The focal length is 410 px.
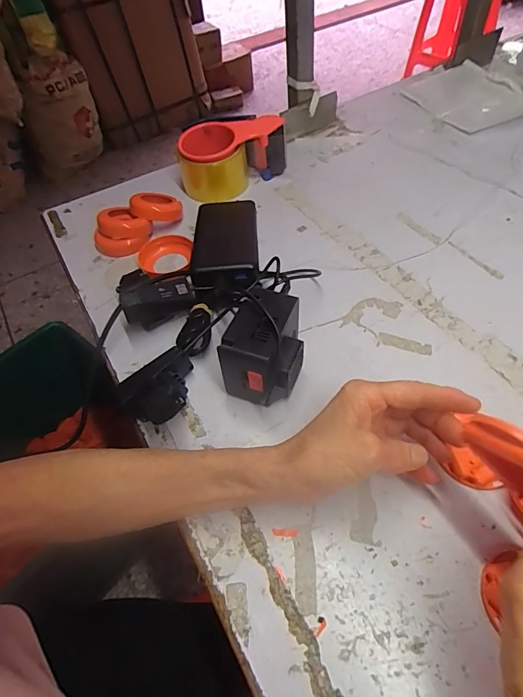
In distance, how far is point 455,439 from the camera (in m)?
0.287

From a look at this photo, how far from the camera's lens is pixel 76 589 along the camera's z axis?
0.494 meters

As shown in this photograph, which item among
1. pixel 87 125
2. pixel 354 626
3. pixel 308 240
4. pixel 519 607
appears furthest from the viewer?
pixel 87 125

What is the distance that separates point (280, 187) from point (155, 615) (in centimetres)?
57.4

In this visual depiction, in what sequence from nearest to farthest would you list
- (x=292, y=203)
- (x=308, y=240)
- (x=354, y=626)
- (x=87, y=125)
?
(x=354, y=626) < (x=308, y=240) < (x=292, y=203) < (x=87, y=125)

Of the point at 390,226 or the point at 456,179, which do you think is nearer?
the point at 390,226

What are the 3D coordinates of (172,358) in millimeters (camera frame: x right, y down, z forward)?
(-78, 8, 356)

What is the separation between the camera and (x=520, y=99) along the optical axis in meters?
0.658

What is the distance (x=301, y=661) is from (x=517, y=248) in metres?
0.462

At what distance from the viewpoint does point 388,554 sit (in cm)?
28.9

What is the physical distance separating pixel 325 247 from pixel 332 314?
0.342 feet

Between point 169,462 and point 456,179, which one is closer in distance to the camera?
point 169,462

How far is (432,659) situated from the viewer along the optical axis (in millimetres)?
253

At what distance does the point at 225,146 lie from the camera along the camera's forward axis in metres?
0.529

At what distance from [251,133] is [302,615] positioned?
53.1cm

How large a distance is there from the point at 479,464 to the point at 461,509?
0.125ft

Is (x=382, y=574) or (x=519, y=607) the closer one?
(x=519, y=607)

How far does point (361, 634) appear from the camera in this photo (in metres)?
0.263

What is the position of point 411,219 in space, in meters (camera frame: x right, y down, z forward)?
(0.189, -0.163, 0.513)

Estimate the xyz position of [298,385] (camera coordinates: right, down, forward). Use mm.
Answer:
(34, 34, 379)

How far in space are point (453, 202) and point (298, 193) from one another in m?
0.203

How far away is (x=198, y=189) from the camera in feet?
1.897

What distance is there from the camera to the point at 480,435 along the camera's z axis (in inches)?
9.01
